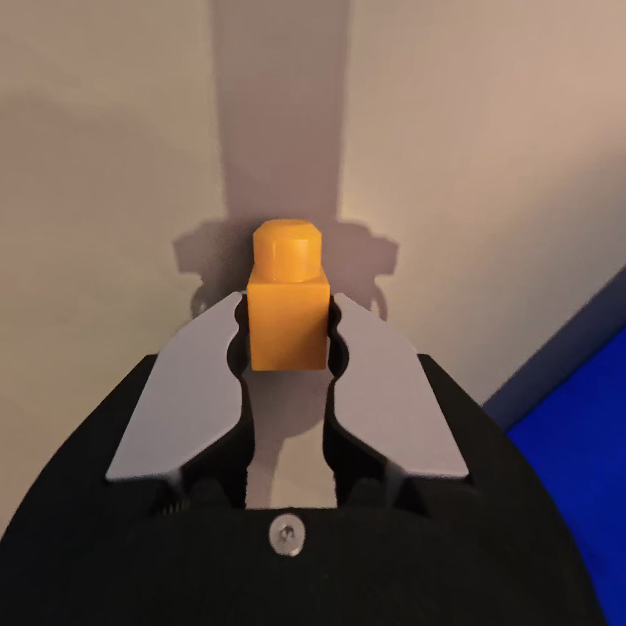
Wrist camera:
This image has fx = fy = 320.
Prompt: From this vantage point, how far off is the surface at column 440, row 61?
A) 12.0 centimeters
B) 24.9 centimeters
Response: A

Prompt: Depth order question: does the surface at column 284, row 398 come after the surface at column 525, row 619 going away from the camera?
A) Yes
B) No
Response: A

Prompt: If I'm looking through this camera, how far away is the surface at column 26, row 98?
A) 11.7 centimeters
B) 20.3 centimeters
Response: A

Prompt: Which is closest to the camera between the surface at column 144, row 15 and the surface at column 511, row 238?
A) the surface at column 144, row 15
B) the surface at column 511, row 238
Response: A

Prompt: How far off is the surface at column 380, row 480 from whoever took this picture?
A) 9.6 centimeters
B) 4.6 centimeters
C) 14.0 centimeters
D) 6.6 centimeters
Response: D

